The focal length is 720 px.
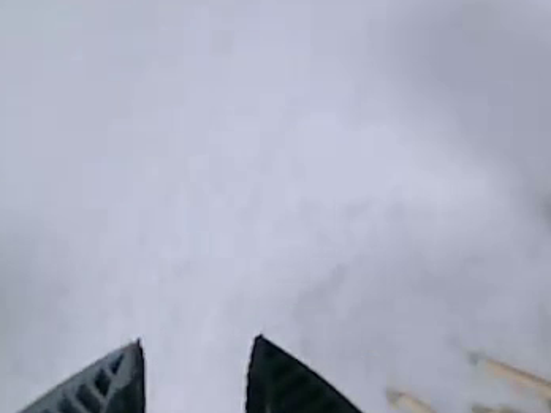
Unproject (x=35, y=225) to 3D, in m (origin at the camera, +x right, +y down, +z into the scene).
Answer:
(-0.087, 0.007, 0.253)

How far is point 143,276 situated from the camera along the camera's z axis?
251 millimetres

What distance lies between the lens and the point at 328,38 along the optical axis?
0.963 feet

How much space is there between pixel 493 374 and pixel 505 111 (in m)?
0.10

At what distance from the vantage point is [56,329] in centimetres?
24.1

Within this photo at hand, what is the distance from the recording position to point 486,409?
0.815ft

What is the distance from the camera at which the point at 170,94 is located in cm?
27.7

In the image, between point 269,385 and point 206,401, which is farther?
point 206,401

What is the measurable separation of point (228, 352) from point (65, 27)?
14.5 centimetres

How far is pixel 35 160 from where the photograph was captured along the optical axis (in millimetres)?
262

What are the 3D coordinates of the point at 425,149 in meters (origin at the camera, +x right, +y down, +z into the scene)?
(0.055, -0.021, 0.281)

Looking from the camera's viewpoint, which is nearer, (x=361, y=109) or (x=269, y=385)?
(x=269, y=385)

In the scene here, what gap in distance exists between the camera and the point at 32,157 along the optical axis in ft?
0.86

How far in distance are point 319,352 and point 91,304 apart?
80 millimetres

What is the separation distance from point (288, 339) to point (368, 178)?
68mm

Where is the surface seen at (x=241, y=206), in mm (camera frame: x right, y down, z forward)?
(-12, 0, 264)

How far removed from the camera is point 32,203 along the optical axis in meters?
0.26

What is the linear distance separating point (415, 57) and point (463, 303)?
98 millimetres

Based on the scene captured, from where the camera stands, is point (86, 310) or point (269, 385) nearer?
point (269, 385)

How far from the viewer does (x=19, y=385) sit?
0.765 ft

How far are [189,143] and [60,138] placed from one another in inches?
1.93
